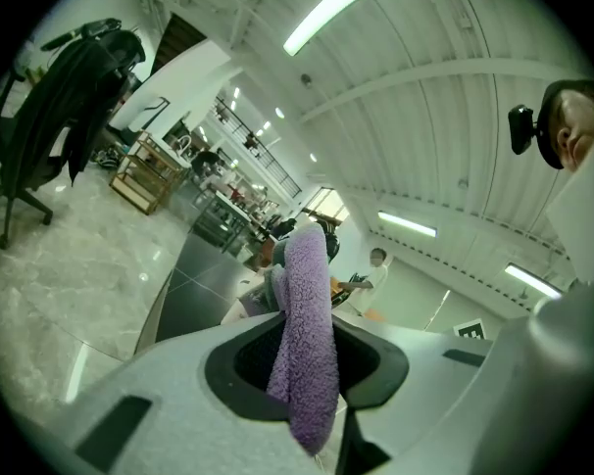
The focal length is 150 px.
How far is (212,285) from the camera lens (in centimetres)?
31.6

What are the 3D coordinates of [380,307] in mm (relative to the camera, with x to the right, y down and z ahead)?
(2287, 1910, 3514)

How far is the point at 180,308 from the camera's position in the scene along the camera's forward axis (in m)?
0.195

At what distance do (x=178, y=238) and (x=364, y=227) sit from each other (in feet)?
15.232

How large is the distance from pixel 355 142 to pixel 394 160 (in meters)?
0.729

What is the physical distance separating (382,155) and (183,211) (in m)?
3.409

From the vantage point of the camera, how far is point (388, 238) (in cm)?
415.6

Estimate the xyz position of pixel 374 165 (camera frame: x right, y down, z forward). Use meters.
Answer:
(1.379, -1.295, 2.301)

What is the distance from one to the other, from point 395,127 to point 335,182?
6.626ft

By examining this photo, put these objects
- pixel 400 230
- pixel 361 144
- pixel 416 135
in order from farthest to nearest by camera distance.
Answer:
pixel 400 230 > pixel 361 144 > pixel 416 135

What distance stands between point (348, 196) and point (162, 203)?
3.968 metres

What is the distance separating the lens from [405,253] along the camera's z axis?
3660mm

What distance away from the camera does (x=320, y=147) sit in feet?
9.329

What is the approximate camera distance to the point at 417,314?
2.864m

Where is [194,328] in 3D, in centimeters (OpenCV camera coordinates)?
(-16.0, 14.2, 18.4)

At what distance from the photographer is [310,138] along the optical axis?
267.0cm

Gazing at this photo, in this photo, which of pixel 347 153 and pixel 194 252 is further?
pixel 347 153

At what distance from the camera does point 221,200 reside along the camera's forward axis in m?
2.167

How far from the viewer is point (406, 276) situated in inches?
137.67

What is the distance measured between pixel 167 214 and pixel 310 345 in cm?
274.0

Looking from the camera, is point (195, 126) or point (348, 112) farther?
point (195, 126)

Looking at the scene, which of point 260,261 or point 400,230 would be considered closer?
point 260,261

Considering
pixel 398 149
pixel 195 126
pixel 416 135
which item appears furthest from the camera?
pixel 195 126
